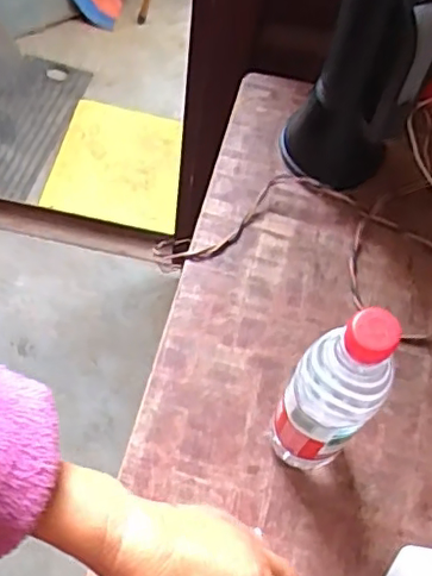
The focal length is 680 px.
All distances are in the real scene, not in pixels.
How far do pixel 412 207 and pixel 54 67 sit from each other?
111.4 cm

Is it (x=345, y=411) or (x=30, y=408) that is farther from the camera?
(x=345, y=411)

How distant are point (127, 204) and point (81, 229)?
119 millimetres

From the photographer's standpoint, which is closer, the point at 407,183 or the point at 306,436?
the point at 306,436

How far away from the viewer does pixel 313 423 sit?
0.491m

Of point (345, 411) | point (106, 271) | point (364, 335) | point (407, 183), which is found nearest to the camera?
point (364, 335)

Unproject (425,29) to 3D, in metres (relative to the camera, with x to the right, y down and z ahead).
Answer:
(0.157, -0.192, 0.548)

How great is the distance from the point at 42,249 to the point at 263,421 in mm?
896

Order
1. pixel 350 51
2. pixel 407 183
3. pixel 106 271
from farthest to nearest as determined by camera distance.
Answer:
pixel 106 271
pixel 407 183
pixel 350 51

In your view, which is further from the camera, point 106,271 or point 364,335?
point 106,271

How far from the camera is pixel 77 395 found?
1.290 meters

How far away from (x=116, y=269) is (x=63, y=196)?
20.4cm

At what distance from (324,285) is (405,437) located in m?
0.159

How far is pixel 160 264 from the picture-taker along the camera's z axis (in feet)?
4.443

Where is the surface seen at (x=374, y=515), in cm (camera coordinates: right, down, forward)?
(13.7, 19.7, 57.3)

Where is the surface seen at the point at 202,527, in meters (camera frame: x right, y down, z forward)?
(-0.007, 0.138, 0.376)

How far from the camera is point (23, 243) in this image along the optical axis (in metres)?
1.386

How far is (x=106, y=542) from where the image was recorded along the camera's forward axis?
337 mm

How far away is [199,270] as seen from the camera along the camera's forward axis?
66.8cm

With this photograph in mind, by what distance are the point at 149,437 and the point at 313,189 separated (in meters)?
0.297

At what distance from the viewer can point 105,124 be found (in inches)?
59.32

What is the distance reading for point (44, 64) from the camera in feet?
5.159

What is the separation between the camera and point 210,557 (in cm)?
35.9
